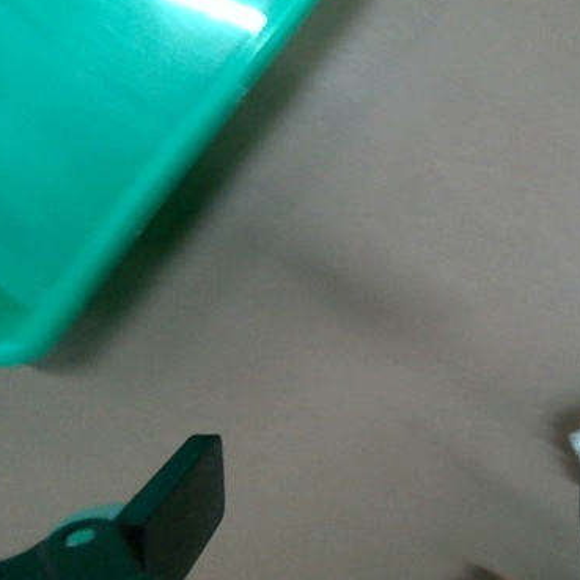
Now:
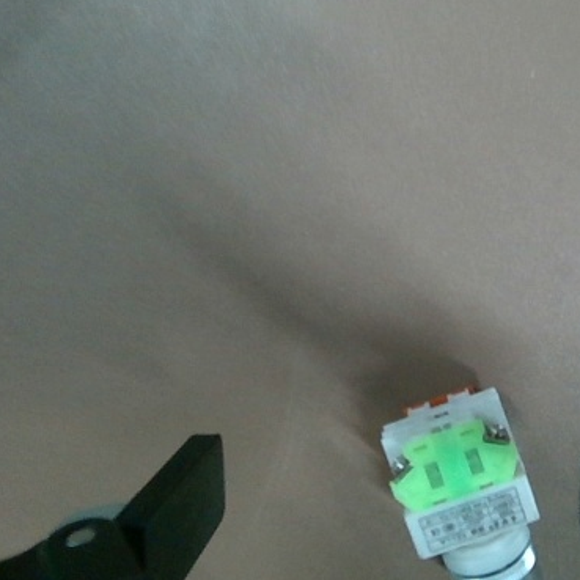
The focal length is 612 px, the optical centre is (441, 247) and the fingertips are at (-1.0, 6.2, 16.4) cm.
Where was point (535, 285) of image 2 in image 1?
out of view
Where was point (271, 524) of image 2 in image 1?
[492, 512]
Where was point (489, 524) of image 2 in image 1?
out of view
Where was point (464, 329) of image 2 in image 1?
out of view
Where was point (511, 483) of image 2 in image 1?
out of view
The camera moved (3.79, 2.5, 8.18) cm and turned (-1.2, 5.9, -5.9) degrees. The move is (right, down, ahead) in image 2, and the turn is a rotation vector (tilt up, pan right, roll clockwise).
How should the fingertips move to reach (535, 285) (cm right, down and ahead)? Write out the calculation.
In image 1: out of view, so can't triangulate
Depth by eye ≈ 19.4 cm
Right of the camera = (x - centre x) × depth / focal length = (535 - 441) × 19.4 / 612 = 3.0 cm
Down from the camera = (y - centre y) × depth / focal length = (285 - 247) × 19.4 / 612 = 1.2 cm
From the fingertips = (right, down, depth) - fingertips = (3.0, 1.2, 19.4) - (-1.0, 6.2, 16.4) = (4.0, -5.0, 3.0) cm
Would closing now pinch that exact spot? no
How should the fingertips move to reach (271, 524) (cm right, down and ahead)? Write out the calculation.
In image 1: (492, 512)
Lens distortion: small
Without the rotation = (492, 512) rotated by (1.2, -5.9, 5.9) degrees = (402, 497)
Shift in x = 402 - 271 = 131 px
Pixels from centre = 402 - 441 = -39 px
Depth = (focal length × move right - pixels from centre × move ahead) / shift = (612 × 3.79 - (-39) × 8.18) / 131 = (2319.48 - (-319.02)) / 131 = 2638.5 / 131 = 20.1 cm
Right of the camera = (x - centre x) × depth / focal length = (271 - 441) × 20.1 / 612 = -5.6 cm
Down from the camera = (y - centre y) × depth / focal length = (524 - 247) × 20.1 / 612 = 9.1 cm
From the fingertips = (right, down, depth) - fingertips = (-5.6, 9.1, 20.1) - (-1.0, 6.2, 16.4) = (-4.6, 2.9, 3.7) cm
Would closing now pinch that exact spot? no
